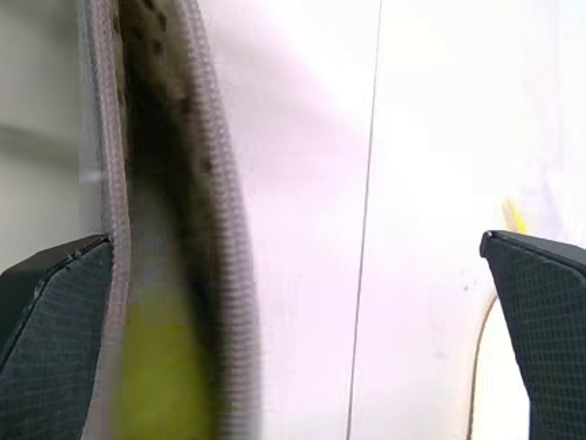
The spot at (x=510, y=284) appears at a camera distance of 10 cm.
The spot at (x=7, y=375) lies at a distance from the spot at (x=510, y=284) of about 8 cm.
Seen from the camera, the spot at (x=541, y=244) lies further off than the spot at (x=7, y=375) by about 3 cm.
Along the camera's viewing axis, the spot at (x=312, y=309) is 26 cm out.
Relative to the camera, the spot at (x=12, y=372) sits at a depth of 6 cm.
